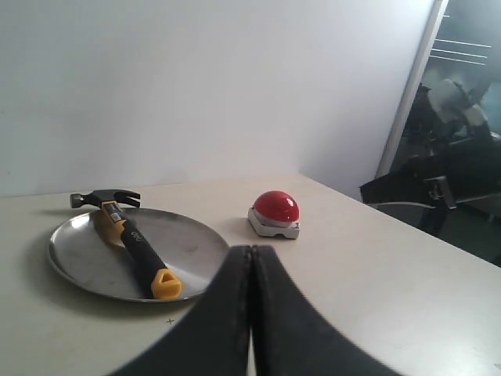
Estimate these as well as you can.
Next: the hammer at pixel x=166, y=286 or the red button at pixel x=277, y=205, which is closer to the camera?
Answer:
The hammer
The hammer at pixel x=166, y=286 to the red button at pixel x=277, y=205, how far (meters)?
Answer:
About 0.297 m
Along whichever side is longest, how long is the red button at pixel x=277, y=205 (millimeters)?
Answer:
About 84 mm
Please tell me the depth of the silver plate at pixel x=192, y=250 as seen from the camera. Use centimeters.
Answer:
About 61.5 cm
